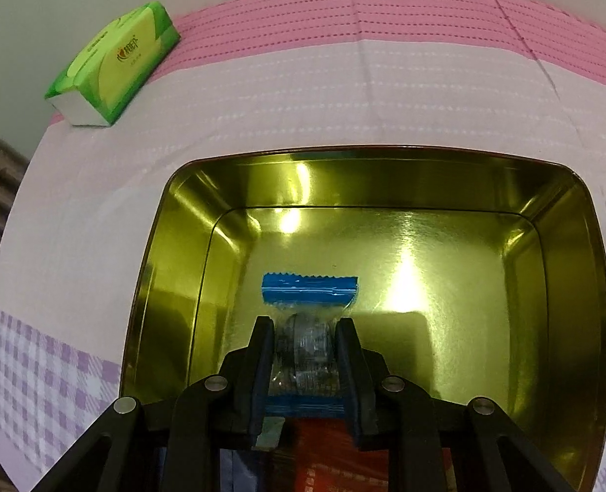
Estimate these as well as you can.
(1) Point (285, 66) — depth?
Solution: 20.4 cm
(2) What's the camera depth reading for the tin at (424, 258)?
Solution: 13.3 cm
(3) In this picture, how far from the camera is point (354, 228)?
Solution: 14.6 cm
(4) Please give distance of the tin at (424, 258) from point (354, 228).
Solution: 3.7 cm
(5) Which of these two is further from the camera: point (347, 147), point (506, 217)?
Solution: point (506, 217)
